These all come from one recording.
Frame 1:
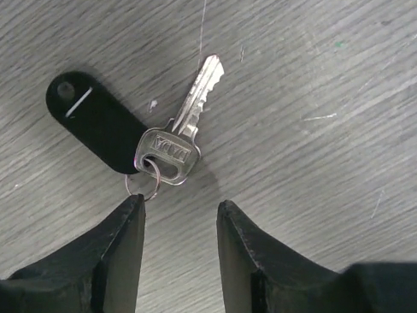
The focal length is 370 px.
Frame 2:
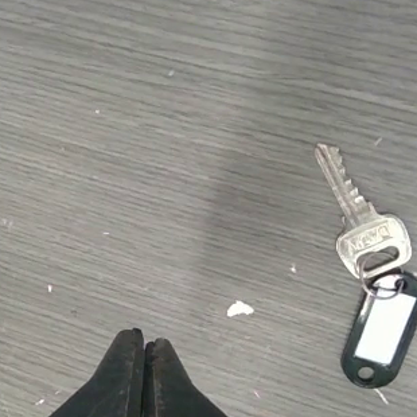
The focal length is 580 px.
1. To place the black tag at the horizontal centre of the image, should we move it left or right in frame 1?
right
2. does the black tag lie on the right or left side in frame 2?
right
